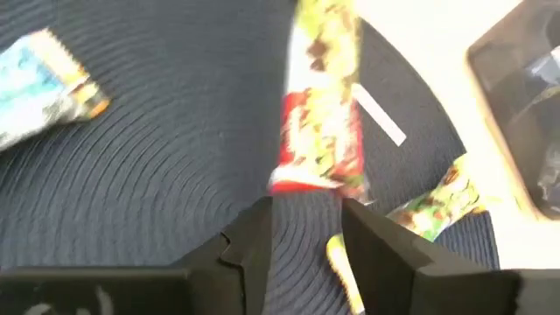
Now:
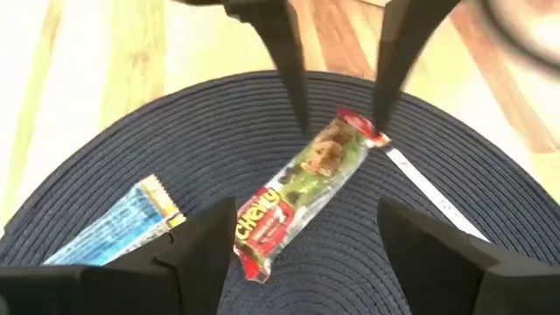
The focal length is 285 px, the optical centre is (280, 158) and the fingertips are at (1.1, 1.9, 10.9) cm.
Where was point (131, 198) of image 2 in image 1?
[16, 57]
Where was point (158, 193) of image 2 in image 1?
[55, 56]
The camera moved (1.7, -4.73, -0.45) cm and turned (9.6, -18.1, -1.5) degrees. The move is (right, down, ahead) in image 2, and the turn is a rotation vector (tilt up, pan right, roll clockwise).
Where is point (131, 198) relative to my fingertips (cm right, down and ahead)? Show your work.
In image 1: (16, 57)
Lens distortion: small
With the camera's turn undone = (16, 57) rotated by (-9.6, 18.1, 1.5) degrees = (157, 118)
Parallax in y = 118 − 198 = -80 px
Pixels from centre = 118 − 158 = -40 px
Depth = (focal length × move down − pixels from centre × move ahead) ÷ parallax = (285 × (-4.73) − (-40) × (-0.45)) ÷ (-80) = (-1348.05 − 18) ÷ (-80) = -1366.05 ÷ (-80) = 17.1 cm
Right of the camera = (x − centre x) × depth ÷ focal length = (131 − 280) × 17.1 ÷ 285 = -8.9 cm
Down from the camera = (y − centre y) × depth ÷ focal length = (198 − 158) × 17.1 ÷ 285 = 2.4 cm
Offset = (right, down, depth) − fingertips = (-8.9, 2.4, 17.1) − (1.1, 1.9, 10.9) = (-10.0, 0.5, 6.2) cm
Is that point where the fingertips would close? no
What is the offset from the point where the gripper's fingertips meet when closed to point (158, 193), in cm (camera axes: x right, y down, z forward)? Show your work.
In image 1: (55, 56)
Lens distortion: small
With the camera's turn undone = (55, 56) rotated by (-9.6, 18.1, 1.5) degrees = (182, 116)
Parallax in y = 116 − 193 = -77 px
Pixels from centre = 116 − 158 = -42 px
Depth = (focal length × move down − pixels from centre × move ahead) ÷ parallax = (285 × (-4.73) − (-42) × (-0.45)) ÷ (-77) = (-1348.05 − 18.9) ÷ (-77) = -1366.95 ÷ (-77) = 17.8 cm
Right of the camera = (x − centre x) × depth ÷ focal length = (158 − 280) × 17.8 ÷ 285 = -7.6 cm
Down from the camera = (y − centre y) × depth ÷ focal length = (193 − 158) × 17.8 ÷ 285 = 2.2 cm
Offset = (right, down, depth) − fingertips = (-7.6, 2.2, 17.8) − (1.1, 1.9, 10.9) = (-8.7, 0.3, 6.9) cm
Is that point where the fingertips would close? no
